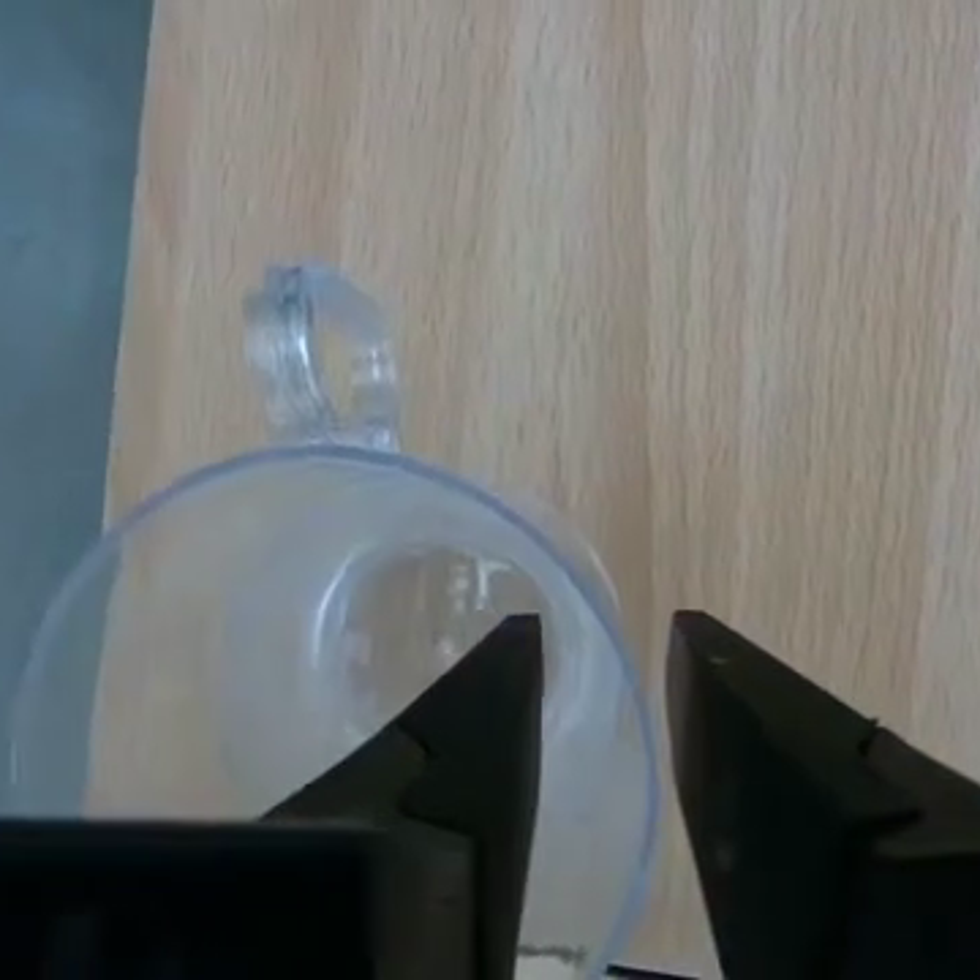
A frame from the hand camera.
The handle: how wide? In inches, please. 1.2
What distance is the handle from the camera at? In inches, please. 7.2
